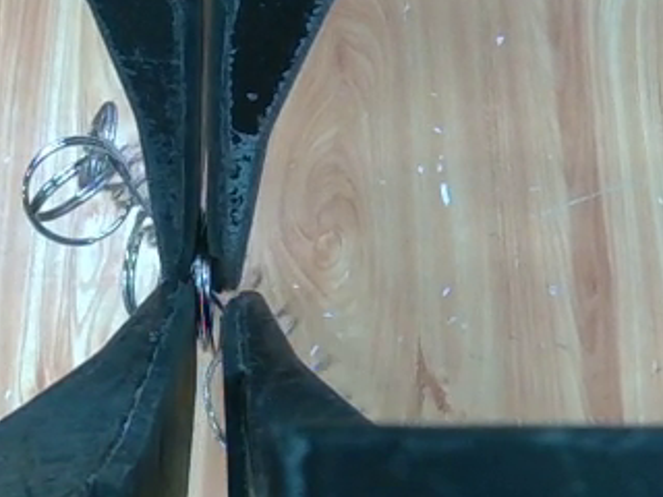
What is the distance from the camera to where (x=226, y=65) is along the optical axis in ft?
0.374

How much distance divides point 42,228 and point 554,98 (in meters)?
0.209

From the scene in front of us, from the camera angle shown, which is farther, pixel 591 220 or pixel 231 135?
pixel 591 220

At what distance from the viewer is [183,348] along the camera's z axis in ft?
0.437

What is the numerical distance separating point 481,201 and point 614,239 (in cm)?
5.2

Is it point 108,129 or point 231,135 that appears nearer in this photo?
point 231,135

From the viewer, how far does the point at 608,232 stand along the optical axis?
352 millimetres

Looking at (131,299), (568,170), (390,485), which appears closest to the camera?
(390,485)

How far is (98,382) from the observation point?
0.099 metres

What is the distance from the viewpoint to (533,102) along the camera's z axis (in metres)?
0.361

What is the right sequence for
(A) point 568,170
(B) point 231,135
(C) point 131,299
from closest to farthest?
(B) point 231,135 < (C) point 131,299 < (A) point 568,170

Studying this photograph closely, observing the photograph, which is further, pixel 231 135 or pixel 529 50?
pixel 529 50

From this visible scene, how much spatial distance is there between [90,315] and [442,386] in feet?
0.438

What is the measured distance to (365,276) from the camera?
1.120 ft

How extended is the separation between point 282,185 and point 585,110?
0.408ft

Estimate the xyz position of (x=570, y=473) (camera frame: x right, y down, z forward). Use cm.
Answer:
(0.9, 0.8, 3.5)

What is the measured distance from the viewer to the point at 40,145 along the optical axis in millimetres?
343

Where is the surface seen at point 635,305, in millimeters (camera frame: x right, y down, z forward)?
(112, 21, 346)

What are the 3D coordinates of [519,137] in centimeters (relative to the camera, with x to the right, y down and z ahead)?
(7.3, -4.4, 35.8)

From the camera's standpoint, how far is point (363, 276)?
0.341m

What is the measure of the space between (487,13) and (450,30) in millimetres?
17

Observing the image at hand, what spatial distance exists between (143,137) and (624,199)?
0.887ft

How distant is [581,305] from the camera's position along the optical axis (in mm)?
345
